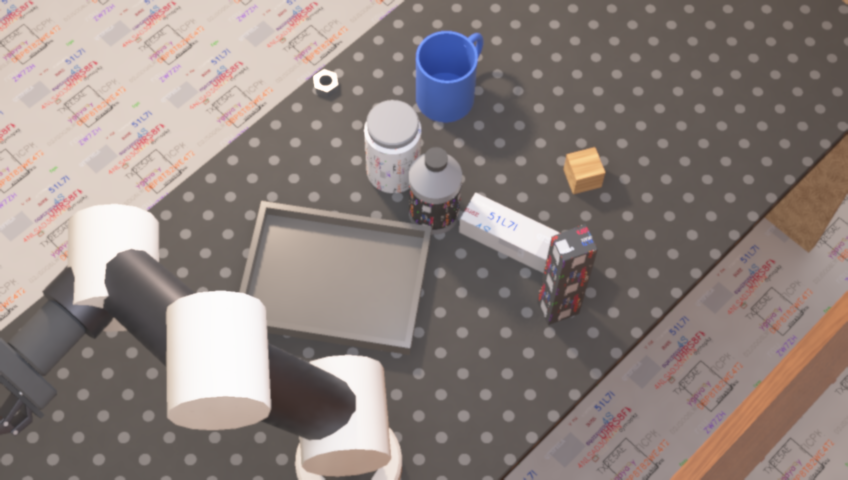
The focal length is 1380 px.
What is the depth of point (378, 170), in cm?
186.5
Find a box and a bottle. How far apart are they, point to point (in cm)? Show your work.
Box: pixel (507, 231), depth ≈ 184.7 cm
Bottle: pixel (435, 190), depth ≈ 179.0 cm
Difference in the image plane ≈ 11.0 cm
Depth difference = 184.7 - 179.0 = 5.7 cm
Distance = sqrt(difference in the image plane^2 + depth difference^2) = sqrt(11.0^2 + 5.7^2) = 12.4 cm
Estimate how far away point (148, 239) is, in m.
1.52
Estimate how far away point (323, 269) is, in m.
1.86
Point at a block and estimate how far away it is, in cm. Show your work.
Position in the image: (584, 170)
Edges: (579, 151), (588, 189)
Size in the image = sqrt((588 - 579)^2 + (189 - 151)^2) = 39 px
Physical size ≈ 5.4 cm
Depth = focal length * physical size / size in the image = 1380 * 5.4 / 39 = 191.1 cm
